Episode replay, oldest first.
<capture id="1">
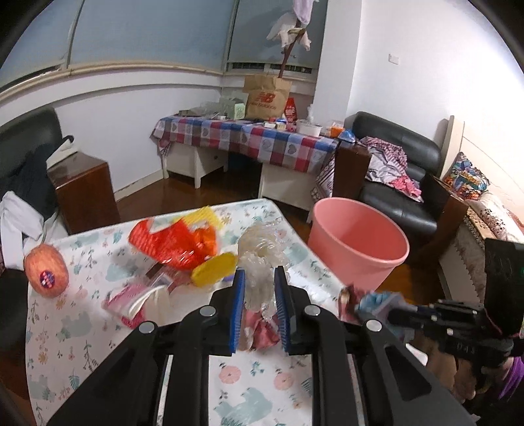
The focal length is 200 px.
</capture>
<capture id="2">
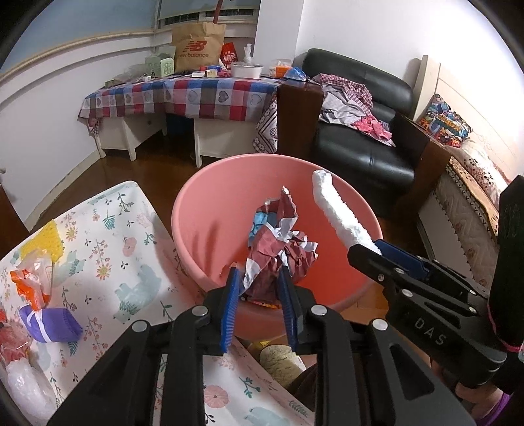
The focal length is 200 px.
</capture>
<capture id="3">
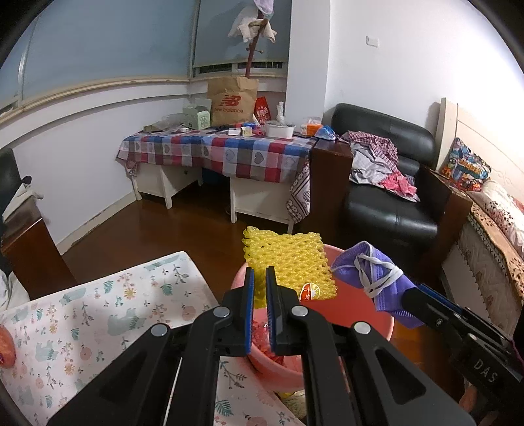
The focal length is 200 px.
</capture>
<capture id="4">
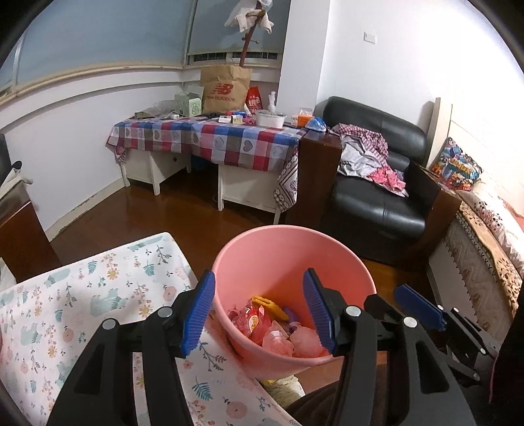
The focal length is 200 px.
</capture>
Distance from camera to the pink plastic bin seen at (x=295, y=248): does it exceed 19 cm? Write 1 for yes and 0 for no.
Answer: 1
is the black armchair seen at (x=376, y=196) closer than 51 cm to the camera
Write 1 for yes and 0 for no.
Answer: 0
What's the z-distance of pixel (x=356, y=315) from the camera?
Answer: 7.2 cm
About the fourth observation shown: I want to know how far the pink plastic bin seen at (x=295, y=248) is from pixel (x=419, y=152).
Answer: 134.0 cm
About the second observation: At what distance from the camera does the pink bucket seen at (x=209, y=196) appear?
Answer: 24.4 cm
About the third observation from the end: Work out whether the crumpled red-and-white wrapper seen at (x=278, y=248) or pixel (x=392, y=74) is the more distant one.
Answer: Pixel (x=392, y=74)
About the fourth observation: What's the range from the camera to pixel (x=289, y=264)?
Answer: 36.3 cm
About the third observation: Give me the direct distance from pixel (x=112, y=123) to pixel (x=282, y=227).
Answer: 139.0 cm
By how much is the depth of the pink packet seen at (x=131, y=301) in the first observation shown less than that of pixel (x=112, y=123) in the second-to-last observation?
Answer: 84.9 cm
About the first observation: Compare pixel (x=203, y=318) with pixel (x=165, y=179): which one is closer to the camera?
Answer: Pixel (x=203, y=318)
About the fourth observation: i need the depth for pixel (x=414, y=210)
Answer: 82.2 cm
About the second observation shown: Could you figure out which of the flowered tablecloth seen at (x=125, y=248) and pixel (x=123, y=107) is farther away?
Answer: Pixel (x=123, y=107)
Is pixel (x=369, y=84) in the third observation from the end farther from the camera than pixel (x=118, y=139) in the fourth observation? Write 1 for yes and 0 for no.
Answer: 0
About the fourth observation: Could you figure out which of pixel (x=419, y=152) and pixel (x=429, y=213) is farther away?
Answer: Pixel (x=419, y=152)
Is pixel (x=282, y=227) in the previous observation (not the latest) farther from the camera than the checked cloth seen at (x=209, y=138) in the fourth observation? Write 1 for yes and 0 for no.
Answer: 1
